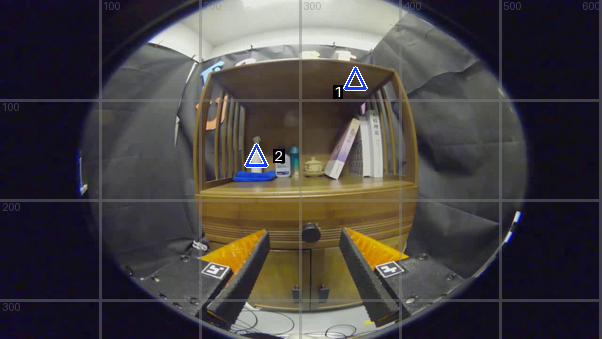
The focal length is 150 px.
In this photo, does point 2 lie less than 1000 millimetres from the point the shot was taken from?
Yes.
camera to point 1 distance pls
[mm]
360 millimetres.
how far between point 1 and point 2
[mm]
487 millimetres.
